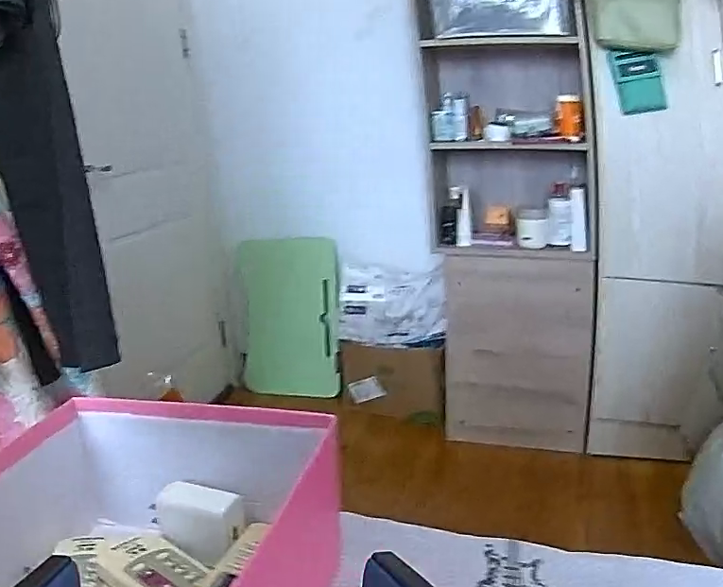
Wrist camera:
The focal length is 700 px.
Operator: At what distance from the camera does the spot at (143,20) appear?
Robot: About 2077 mm from the camera.
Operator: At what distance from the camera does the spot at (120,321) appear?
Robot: About 1969 mm from the camera.
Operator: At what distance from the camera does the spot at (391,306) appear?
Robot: About 2283 mm from the camera.
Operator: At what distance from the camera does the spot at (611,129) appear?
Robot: About 1788 mm from the camera.
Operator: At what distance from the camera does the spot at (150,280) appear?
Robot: About 2120 mm from the camera.
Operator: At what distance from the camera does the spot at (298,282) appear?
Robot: About 2519 mm from the camera.
